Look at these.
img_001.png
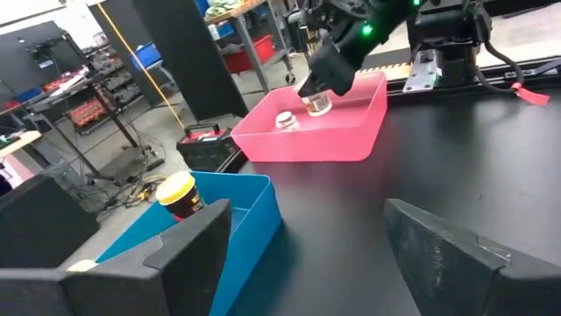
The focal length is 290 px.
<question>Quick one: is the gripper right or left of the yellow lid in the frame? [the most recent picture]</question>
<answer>right</answer>
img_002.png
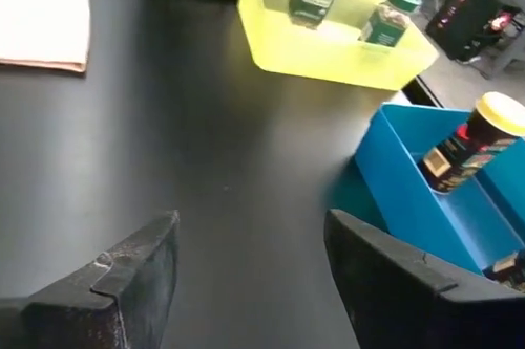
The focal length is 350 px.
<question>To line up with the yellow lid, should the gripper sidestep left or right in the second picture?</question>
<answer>right</answer>
